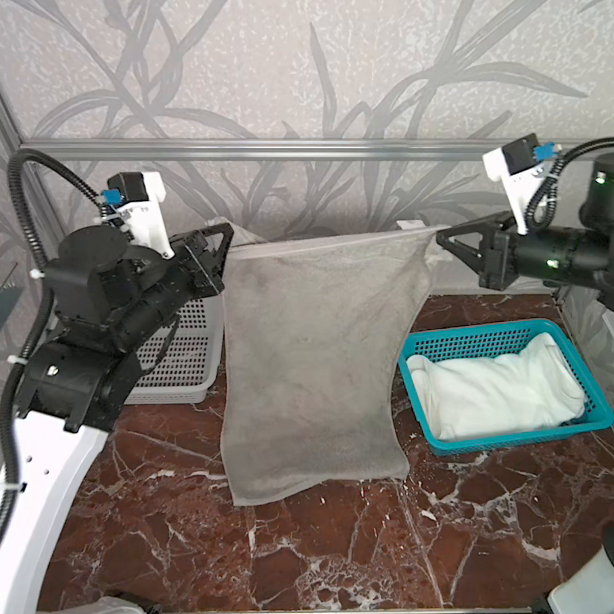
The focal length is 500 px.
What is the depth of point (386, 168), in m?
1.039
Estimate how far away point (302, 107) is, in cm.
93.3
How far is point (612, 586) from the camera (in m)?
0.544
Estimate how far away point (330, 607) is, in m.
0.800
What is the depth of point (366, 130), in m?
0.968
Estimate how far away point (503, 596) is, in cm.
81.1
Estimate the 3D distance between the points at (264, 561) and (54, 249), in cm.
81.6
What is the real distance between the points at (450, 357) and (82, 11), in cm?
92.5
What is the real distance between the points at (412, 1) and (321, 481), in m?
0.836
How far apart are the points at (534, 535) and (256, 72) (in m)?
0.954
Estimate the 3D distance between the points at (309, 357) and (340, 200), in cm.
39.5
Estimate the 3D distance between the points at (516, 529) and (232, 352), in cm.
59.1
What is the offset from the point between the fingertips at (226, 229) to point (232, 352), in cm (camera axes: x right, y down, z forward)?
-2.1, 15.4, 19.4
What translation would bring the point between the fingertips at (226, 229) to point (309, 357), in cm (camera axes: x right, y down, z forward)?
10.4, 16.6, 30.0
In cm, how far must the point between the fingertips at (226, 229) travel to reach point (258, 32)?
44.4
